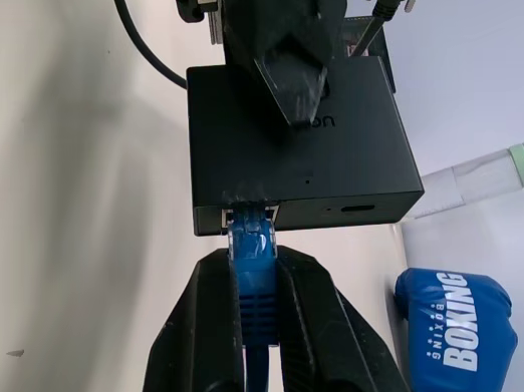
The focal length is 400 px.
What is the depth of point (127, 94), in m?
0.23
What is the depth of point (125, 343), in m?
0.17
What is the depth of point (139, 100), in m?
0.24
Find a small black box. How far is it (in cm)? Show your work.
Location: (342, 171)
Edges: (191, 151), (406, 138)
Size in pixels = sqrt((406 - 191)^2 + (151 - 138)^2) = 215 px
True size: about 5.9 cm
Distance = focal length * true size / size in pixels = 400 * 5.9 / 215 = 11.0 cm
